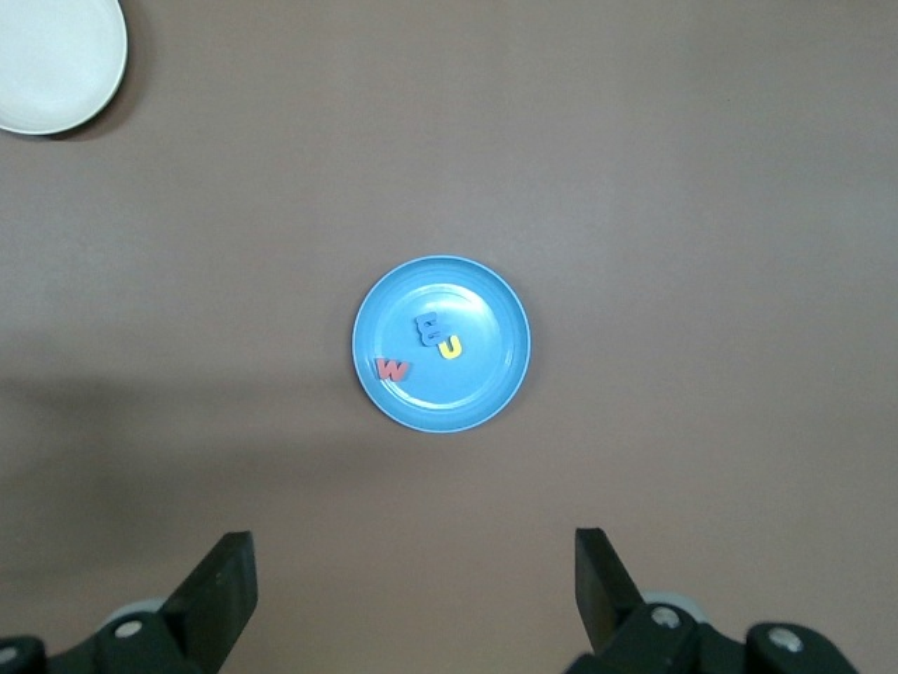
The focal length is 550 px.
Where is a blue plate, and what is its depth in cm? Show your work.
Position in the image: (441, 336)
Endpoints: (352, 344), (529, 344)
Size in pixels = 529 - 352 = 177 px
Real size ≈ 19.7 cm
Depth = focal length × real size / size in pixels = 550 × 19.7 / 177 = 61.2 cm
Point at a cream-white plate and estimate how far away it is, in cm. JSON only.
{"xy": [63, 48], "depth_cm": 57.7}
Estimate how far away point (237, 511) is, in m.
0.630
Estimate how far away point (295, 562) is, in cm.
63.7
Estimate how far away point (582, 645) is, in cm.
66.0
